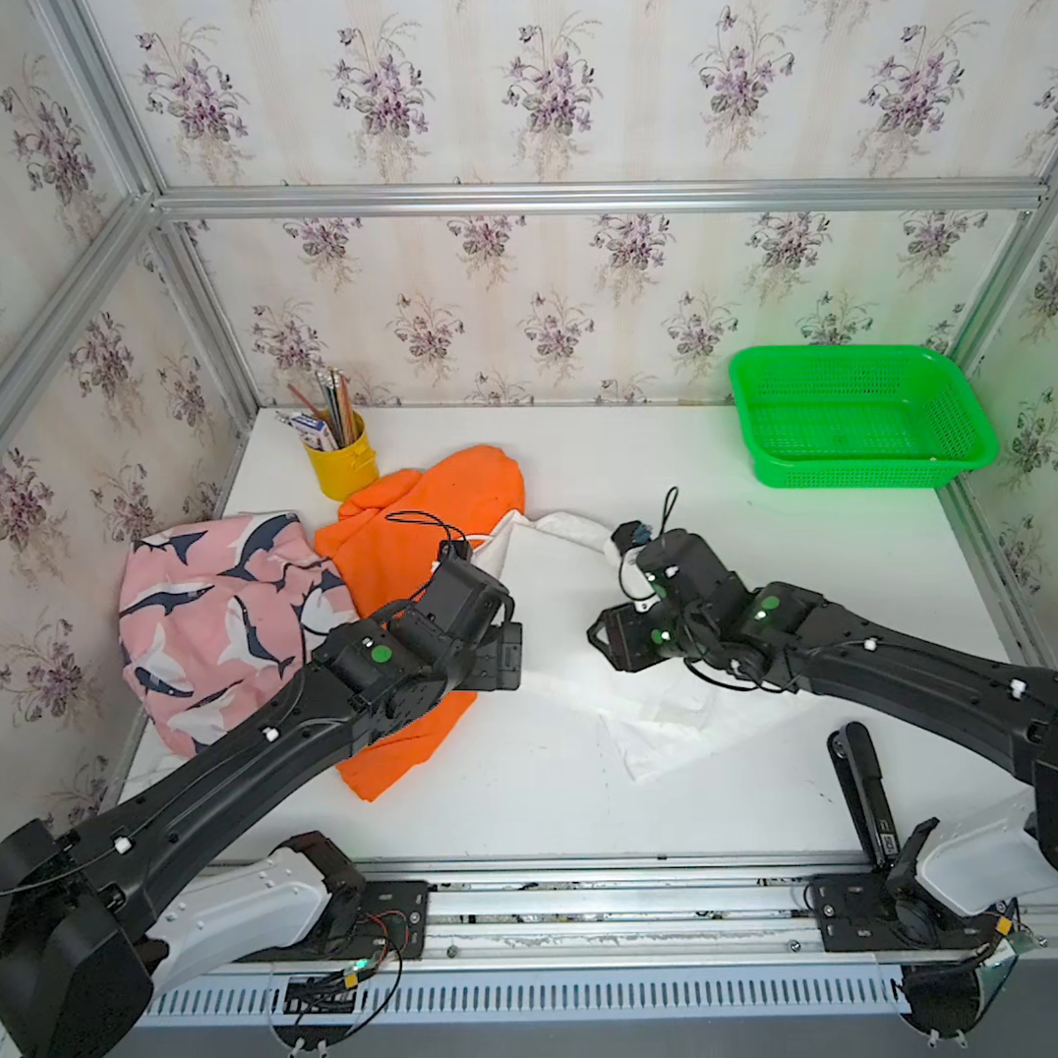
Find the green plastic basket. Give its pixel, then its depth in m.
(814, 418), 1.227 m
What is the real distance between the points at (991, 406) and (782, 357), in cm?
32.7
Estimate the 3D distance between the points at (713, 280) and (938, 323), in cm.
38.4
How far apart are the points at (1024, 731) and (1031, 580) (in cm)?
71.8
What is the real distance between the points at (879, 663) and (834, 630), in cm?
4.2
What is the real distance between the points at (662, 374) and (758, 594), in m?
0.658
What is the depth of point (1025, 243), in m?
1.016
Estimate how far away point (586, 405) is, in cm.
126.1
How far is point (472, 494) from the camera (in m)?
1.050
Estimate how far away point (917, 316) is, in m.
1.146
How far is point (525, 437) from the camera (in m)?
1.262
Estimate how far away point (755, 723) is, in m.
0.878
